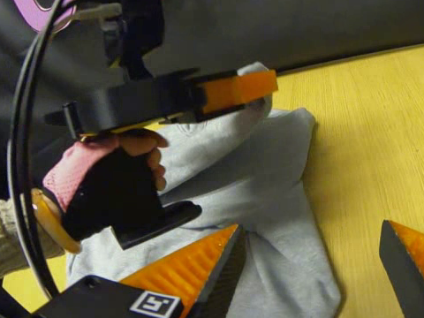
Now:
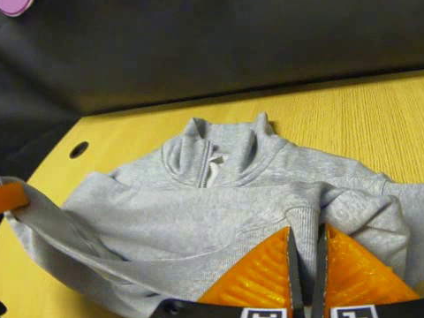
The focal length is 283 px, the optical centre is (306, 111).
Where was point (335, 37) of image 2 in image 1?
[285, 40]
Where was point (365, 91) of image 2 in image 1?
[308, 74]
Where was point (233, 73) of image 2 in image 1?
[221, 70]
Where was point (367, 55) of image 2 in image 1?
[307, 50]
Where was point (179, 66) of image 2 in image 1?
[184, 67]
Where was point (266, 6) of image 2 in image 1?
[239, 24]
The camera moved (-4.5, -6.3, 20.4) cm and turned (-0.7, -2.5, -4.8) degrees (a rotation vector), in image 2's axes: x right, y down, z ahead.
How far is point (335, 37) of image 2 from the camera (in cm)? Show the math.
Same point in image 1: (285, 40)
Lens distortion: too large to triangulate
Depth ≈ 37.4 cm
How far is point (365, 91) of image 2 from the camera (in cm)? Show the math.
Same point in image 1: (308, 74)
Lens distortion: too large to triangulate
Depth ≈ 38.5 cm
